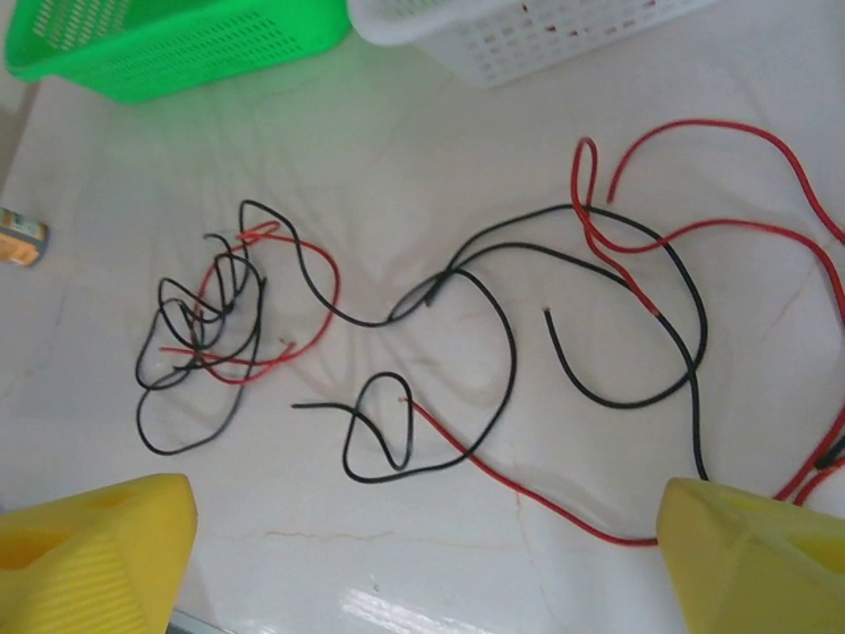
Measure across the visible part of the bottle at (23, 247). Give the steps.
Actual size ≈ 5.1 cm
Edges: (23, 217), (23, 266)
Size in pixels = 266 - 217 = 49 px
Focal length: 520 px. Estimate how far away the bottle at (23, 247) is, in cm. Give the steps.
Distance from the camera = focal length · actual size / size in pixels = 520 · 5.1 / 49 = 54.1 cm
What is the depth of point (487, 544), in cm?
27.7
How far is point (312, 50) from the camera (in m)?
0.427
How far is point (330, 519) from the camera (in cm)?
32.1
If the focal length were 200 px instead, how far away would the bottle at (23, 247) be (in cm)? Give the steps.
Distance from the camera = focal length · actual size / size in pixels = 200 · 5.1 / 49 = 20.8 cm
